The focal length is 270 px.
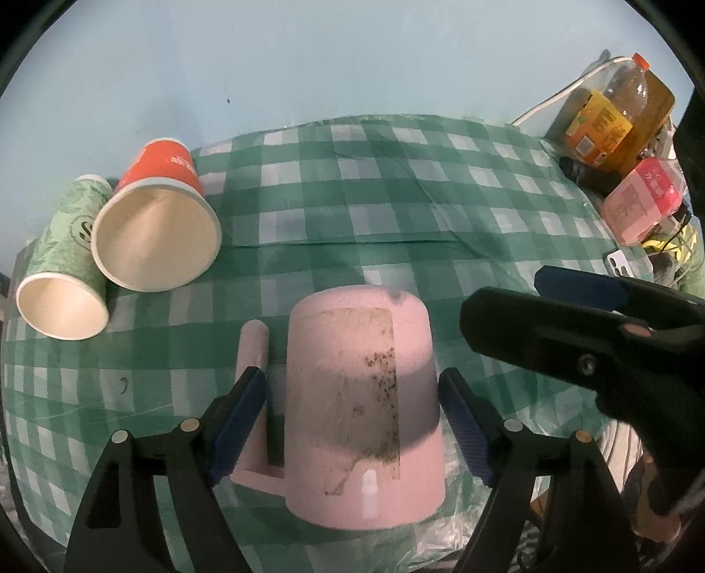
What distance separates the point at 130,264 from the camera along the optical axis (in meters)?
0.141

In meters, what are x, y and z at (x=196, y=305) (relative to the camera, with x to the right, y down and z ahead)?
(-0.105, 0.006, 0.164)

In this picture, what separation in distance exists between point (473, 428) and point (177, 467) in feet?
0.299

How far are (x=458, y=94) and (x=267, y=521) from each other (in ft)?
1.438

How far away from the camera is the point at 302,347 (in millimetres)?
105

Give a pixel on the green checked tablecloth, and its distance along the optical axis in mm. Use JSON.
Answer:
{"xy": [397, 194], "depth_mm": 215}

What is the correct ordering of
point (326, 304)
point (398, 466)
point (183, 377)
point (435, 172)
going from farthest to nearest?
point (435, 172) > point (183, 377) > point (326, 304) > point (398, 466)

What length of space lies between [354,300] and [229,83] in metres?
0.238

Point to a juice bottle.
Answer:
[617, 119]

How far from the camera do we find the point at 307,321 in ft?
0.352

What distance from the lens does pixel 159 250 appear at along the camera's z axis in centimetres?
16.1

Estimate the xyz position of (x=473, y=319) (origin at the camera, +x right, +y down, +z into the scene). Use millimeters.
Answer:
(34, 6, 69)

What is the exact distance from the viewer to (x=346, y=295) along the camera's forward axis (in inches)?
4.14

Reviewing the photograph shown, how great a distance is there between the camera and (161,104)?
0.158 meters

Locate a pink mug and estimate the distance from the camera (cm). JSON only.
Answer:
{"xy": [361, 406], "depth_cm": 8.8}

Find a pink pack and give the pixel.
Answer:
(643, 203)

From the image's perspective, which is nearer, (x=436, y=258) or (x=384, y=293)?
(x=384, y=293)

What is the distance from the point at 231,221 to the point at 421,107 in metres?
0.251

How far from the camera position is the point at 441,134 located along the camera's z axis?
26.0 cm

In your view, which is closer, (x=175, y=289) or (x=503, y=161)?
(x=175, y=289)

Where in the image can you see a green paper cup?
[66,273]

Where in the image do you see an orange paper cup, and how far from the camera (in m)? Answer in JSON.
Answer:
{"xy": [154, 221], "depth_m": 0.158}

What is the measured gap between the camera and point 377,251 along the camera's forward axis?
0.631ft
